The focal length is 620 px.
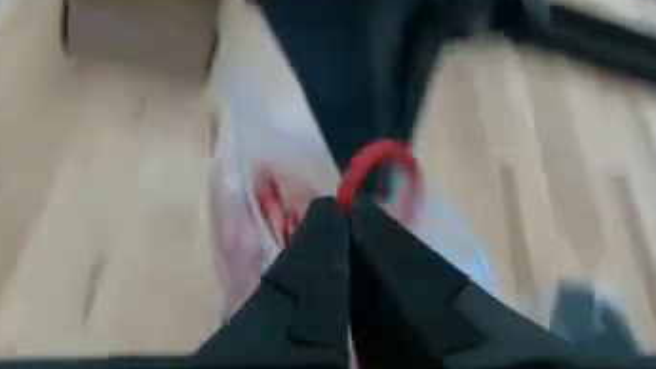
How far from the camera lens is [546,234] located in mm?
472

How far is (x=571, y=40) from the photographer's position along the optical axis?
0.615 meters

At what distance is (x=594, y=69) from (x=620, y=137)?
91 millimetres

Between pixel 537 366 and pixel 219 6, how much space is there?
46.8cm

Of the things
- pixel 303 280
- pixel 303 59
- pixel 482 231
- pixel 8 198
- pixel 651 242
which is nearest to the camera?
pixel 303 280

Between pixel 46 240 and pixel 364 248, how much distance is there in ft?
0.985

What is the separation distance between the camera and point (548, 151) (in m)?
0.529

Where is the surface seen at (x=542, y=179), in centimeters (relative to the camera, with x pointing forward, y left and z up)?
(50.7, -17.1, 0.5)

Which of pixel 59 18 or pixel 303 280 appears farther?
pixel 59 18

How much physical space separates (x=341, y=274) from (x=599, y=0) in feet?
2.397

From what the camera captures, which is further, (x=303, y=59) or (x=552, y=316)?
(x=552, y=316)

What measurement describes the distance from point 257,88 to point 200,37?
0.216 ft

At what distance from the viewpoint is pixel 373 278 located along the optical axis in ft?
0.271

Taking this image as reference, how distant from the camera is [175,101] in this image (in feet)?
1.394

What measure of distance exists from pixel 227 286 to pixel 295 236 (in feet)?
0.923

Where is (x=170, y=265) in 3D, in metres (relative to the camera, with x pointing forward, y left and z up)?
(0.356, 0.091, -0.046)

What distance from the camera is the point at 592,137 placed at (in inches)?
22.06

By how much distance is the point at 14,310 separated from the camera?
312 millimetres

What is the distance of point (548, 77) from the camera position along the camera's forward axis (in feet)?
1.947

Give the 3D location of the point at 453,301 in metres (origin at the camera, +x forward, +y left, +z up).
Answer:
(0.072, -0.014, -0.013)

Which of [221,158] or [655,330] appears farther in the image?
[655,330]

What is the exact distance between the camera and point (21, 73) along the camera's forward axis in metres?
0.393

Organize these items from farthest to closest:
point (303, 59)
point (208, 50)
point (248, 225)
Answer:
point (208, 50)
point (248, 225)
point (303, 59)
